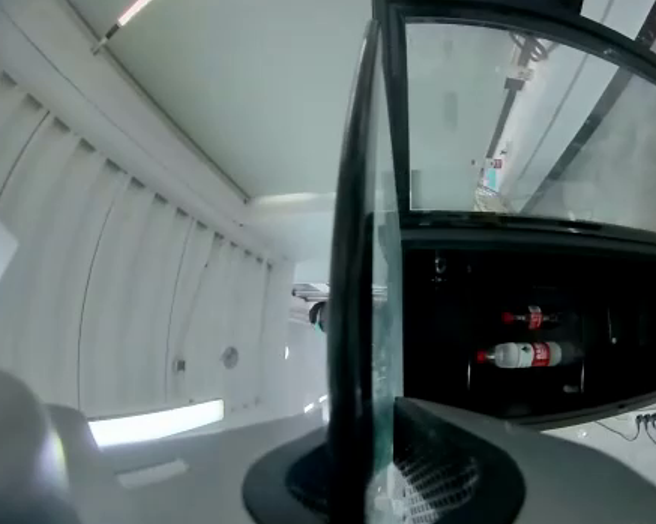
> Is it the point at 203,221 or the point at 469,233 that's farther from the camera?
point at 203,221
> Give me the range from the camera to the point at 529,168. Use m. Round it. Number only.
1.0
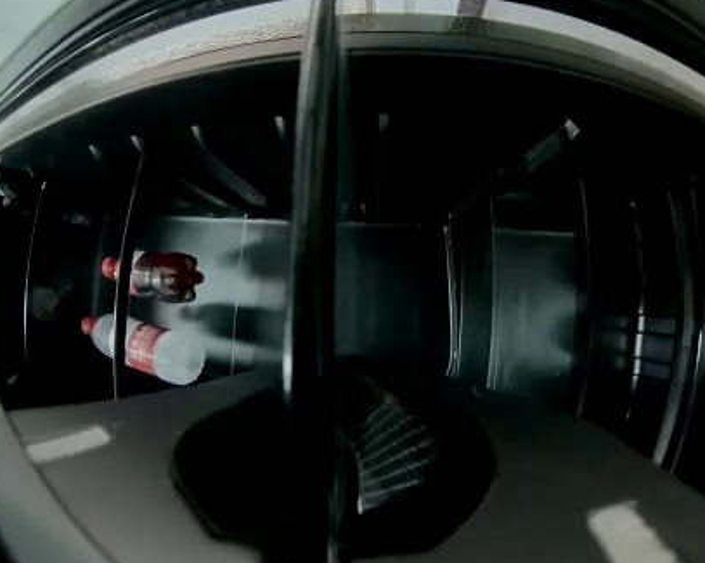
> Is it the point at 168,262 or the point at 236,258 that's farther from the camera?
point at 236,258
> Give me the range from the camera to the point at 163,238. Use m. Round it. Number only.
0.4
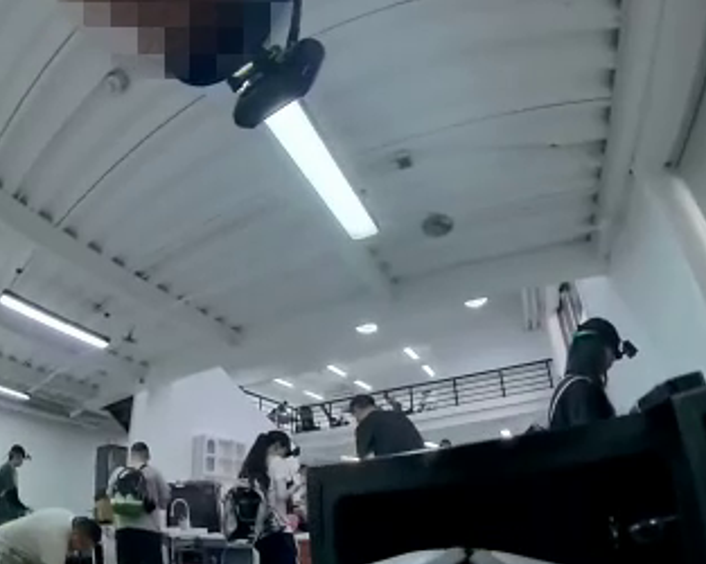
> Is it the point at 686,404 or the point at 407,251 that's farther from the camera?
point at 407,251
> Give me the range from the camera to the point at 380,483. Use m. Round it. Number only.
0.3
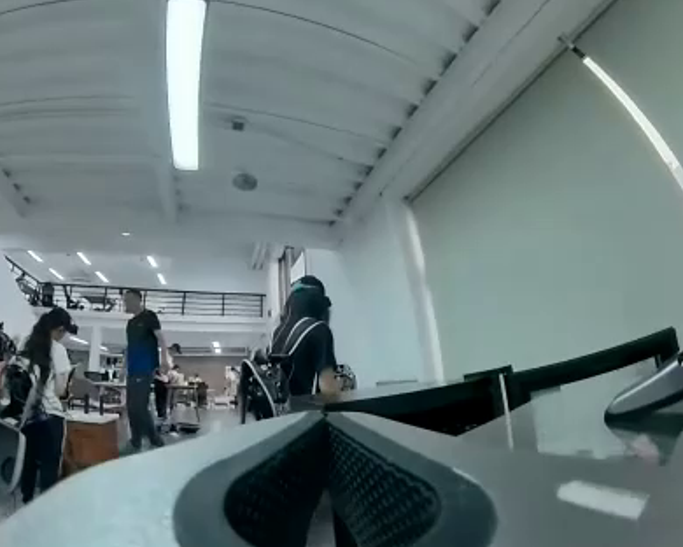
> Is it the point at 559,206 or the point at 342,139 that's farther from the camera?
point at 342,139
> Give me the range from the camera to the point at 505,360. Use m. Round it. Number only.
1.5
